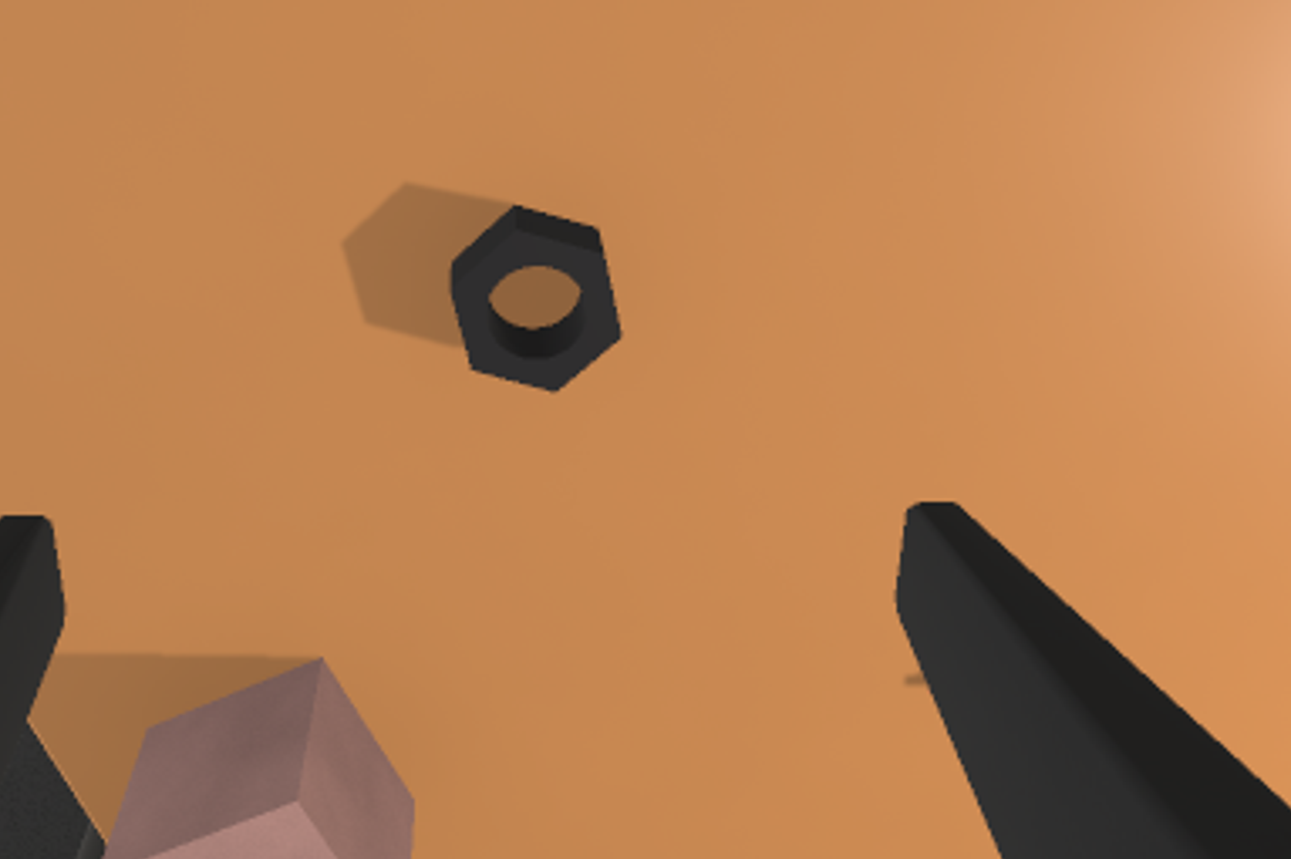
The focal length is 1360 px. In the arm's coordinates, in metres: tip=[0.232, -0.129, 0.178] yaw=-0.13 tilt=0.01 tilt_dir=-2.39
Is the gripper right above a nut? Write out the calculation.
Nut: at (551, 341)
Going straight down, the gripper lands at: (479, 212)
Error right in the picture ~ 0.015 m
Error up in the picture ~ -0.025 m
Picture right, in the arm's axes = (cos(yaw), sin(yaw)) = (cos(-0.13), sin(-0.13)) = (0.992, -0.130)
Picture up, in the arm's axes = (-sin(yaw), cos(yaw)) = (0.130, 0.992)
Move = error right * picture right + error up * picture up = 0.015 * (0.992, -0.130) + (-0.025) * (0.130, 0.992) = (0.012, -0.027) m
Goal = tip + move = (0.232, -0.129) + (0.012, -0.027) = (0.244, -0.156) m
Distance to move = sqrt(0.012**2 + (-0.027)**2) = 0.030 m
Lined up (within 0.02 m)? 0.030 >= 0.02, so no
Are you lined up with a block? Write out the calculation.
Block: at (264, 843)
Going straight down, the gripper lands at: (479, 212)
Error right in the picture ~ -0.047 m
Error up in the picture ~ -0.125 m
Picture right, in the arm's axes = (cos(yaw), sin(yaw)) = (cos(-0.13), sin(-0.13)) = (0.992, -0.130)
Picture up, in the arm's axes = (-sin(yaw), cos(yaw)) = (0.130, 0.992)
Move = error right * picture right + error up * picture up = -0.047 * (0.992, -0.130) + (-0.125) * (0.130, 0.992) = (-0.063, -0.118) m
Goal = tip + move = (0.232, -0.129) + (-0.063, -0.118) = (0.169, -0.247) m
Distance to move = sqrt((-0.063)**2 + (-0.118)**2) = 0.134 m
Lined up (within 0.02 m)? 0.134 >= 0.02, so no
